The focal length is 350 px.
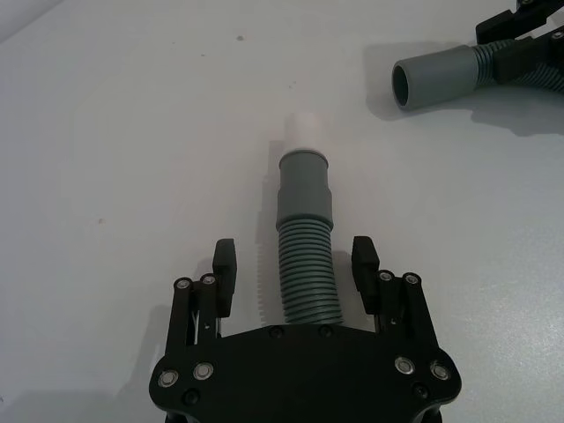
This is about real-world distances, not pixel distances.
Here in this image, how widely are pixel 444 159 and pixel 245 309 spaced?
0.407 ft

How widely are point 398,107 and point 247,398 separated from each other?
17.5cm

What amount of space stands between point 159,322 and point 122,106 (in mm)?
116

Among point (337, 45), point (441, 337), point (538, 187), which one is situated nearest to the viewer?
point (441, 337)

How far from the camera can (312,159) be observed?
0.15 metres

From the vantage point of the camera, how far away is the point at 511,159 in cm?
18.0

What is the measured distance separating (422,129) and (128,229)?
15.7 centimetres

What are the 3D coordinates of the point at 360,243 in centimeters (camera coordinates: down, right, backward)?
(1.3, 3.4, -14.7)

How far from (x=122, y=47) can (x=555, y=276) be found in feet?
0.84

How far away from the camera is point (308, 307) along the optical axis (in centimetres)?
12.4

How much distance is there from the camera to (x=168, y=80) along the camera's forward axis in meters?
0.19

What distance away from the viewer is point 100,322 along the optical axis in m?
0.13

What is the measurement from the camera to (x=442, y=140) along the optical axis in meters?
0.18

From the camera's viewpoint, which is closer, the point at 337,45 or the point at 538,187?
the point at 538,187

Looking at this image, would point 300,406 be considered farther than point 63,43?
No

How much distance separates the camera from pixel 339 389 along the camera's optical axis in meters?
0.08

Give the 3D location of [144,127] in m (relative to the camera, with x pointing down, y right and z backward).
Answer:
(-0.044, -0.070, -0.177)

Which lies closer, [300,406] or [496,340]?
[300,406]

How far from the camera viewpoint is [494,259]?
0.15 meters

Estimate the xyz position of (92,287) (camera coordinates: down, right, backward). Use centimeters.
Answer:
(3.0, -7.6, -14.0)

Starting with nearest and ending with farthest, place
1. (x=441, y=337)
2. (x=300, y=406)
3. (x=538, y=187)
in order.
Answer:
(x=300, y=406) → (x=441, y=337) → (x=538, y=187)

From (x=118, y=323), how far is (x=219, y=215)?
6.0 centimetres

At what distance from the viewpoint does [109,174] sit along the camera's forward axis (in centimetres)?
16.3
